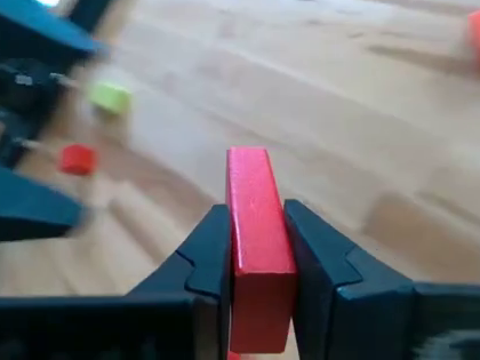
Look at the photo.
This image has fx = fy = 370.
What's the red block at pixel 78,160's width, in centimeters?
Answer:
Somewhere near 4.2 centimeters.
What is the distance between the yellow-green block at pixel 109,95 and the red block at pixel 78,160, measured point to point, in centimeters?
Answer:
Estimated: 9.4 centimeters.
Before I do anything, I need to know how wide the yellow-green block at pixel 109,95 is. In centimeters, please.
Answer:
Around 3.6 centimeters across.
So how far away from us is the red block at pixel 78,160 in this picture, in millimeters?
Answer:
Looks like 459 millimeters.
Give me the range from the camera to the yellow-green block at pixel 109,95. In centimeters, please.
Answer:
Looks like 48.5 centimeters.
